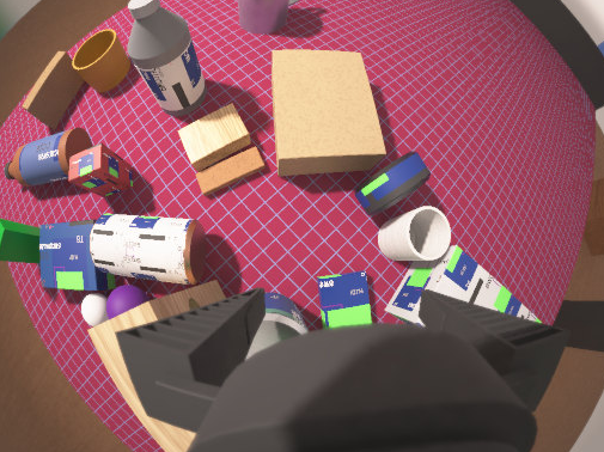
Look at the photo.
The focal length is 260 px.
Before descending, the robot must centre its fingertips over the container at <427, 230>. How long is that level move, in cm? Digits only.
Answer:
11.9
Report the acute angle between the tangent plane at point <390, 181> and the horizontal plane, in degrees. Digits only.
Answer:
31
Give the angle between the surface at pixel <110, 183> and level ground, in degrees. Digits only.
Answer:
90
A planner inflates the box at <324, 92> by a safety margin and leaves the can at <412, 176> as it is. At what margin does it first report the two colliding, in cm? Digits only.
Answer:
1.3
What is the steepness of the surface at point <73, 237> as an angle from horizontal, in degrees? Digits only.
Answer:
0
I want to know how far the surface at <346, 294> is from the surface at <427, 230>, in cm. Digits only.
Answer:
11.9
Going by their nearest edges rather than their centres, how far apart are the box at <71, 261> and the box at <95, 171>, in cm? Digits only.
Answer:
3.7
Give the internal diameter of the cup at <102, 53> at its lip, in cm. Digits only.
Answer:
7.5
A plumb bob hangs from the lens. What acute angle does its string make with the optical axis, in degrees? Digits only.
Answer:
9
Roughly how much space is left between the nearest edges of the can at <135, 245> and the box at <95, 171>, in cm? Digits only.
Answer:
3.7
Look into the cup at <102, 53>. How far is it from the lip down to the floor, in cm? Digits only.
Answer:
5.8
